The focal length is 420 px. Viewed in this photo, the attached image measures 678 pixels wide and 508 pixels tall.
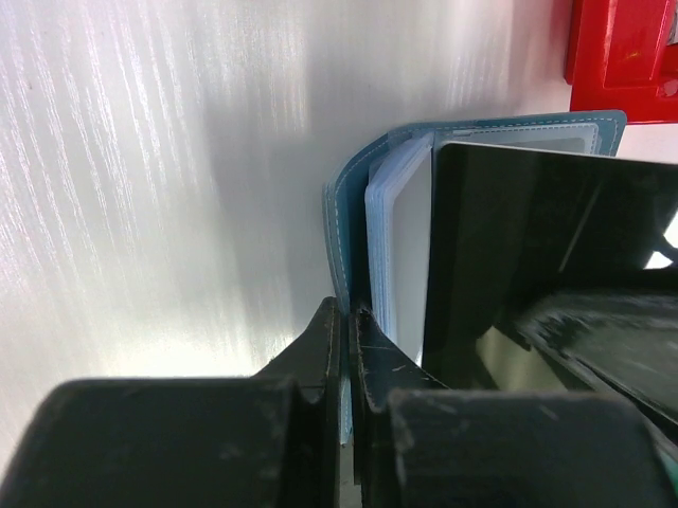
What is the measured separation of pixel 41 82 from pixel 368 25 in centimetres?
9.8

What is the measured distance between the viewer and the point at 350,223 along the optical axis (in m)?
0.12

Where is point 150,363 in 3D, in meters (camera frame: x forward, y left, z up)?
(0.150, 0.071, -0.040)

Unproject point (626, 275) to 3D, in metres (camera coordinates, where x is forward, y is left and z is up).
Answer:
(0.095, -0.065, -0.005)

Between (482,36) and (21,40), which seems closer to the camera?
(21,40)

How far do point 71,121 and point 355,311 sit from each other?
9.5cm

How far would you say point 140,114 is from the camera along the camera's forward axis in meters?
0.12

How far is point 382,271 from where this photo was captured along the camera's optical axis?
0.12 meters

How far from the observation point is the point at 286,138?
0.14m

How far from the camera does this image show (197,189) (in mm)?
134

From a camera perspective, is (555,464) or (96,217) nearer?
(555,464)

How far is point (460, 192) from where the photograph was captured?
0.477ft

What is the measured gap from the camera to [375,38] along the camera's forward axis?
0.468 ft

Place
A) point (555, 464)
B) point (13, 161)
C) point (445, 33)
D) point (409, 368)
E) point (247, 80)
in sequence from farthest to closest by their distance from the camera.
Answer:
1. point (445, 33)
2. point (247, 80)
3. point (13, 161)
4. point (409, 368)
5. point (555, 464)

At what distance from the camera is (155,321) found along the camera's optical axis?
0.14 m

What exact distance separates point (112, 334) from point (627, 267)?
15.3cm

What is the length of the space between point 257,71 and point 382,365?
0.10 meters
